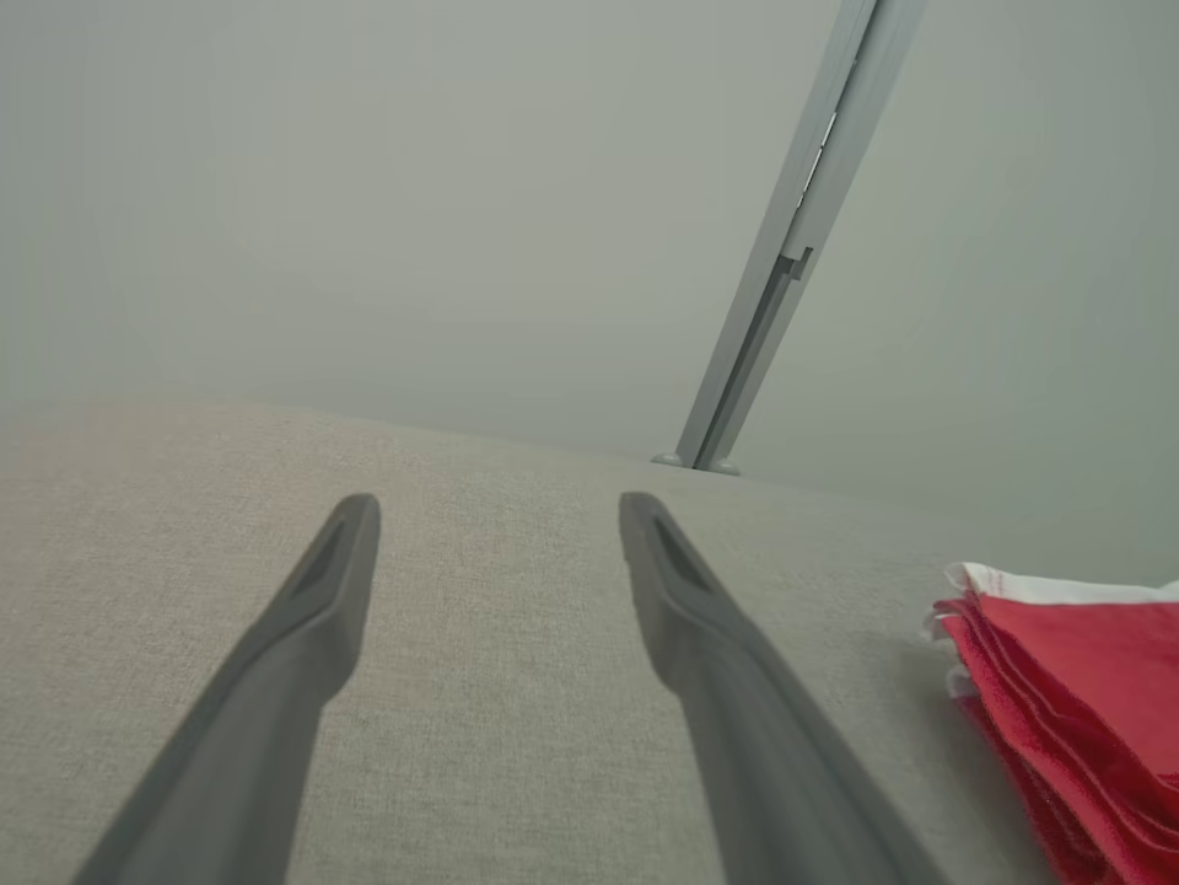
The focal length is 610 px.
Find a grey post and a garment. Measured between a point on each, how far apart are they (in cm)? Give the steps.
Grey post: at (770, 242), depth ≈ 59.1 cm
Garment: at (1136, 701), depth ≈ 20.5 cm
Gap across the image ≈ 28.4 cm
Depth gap = 59.1 − 20.5 = 38.6 cm
Total distance = √(gap across the image² + depth gap²) = √(28.4² + 38.6²) = 47.9 cm
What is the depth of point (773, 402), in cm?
66.9
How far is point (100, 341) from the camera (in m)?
0.672
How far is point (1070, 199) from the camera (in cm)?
54.1
